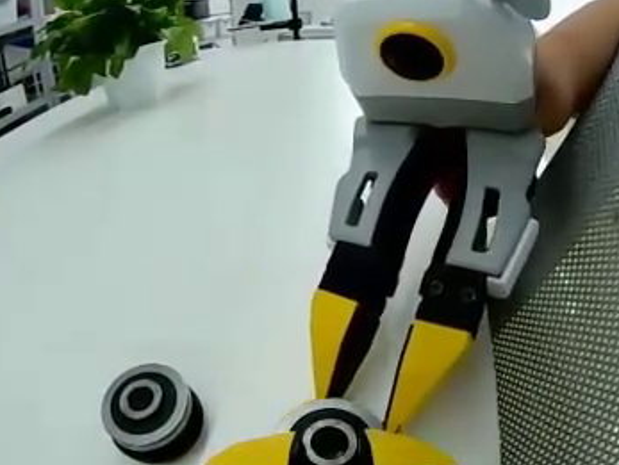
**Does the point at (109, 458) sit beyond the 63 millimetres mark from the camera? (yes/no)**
Yes.

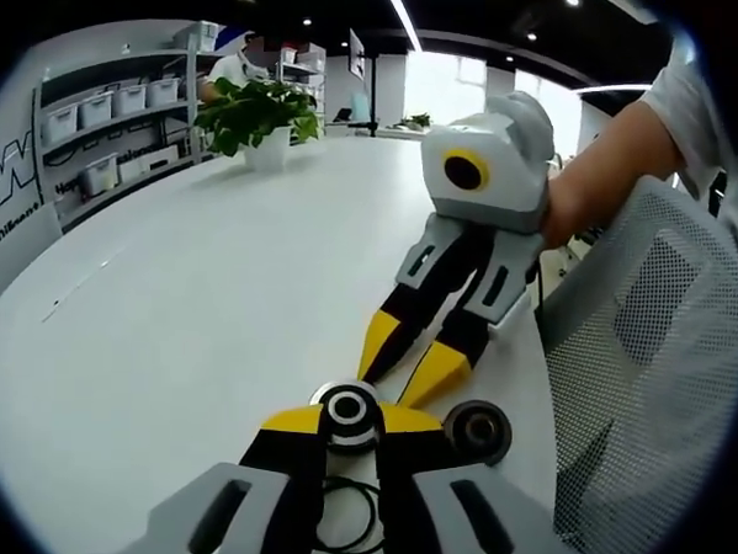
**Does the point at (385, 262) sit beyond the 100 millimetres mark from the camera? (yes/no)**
Yes.

